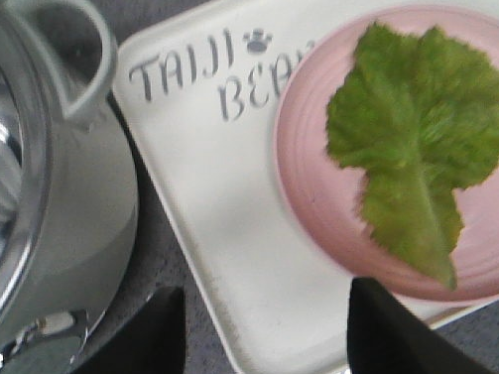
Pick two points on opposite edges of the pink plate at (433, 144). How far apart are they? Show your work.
Real size ≈ 20.4 cm
Opposite edges: (433, 6), (433, 300)
Apparent size = 300 − 6 = 294 px
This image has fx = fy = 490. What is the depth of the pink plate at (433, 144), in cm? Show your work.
Depth = focal length × real size / apparent size = 490 × 20.4 / 294 = 34.0 cm
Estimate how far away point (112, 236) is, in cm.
27.0
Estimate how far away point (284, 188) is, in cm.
31.7
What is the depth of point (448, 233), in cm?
29.7
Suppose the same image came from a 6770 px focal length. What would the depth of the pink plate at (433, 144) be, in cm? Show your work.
Depth = focal length × real size / apparent size = 6770 × 20.4 / 294 = 469.8 cm
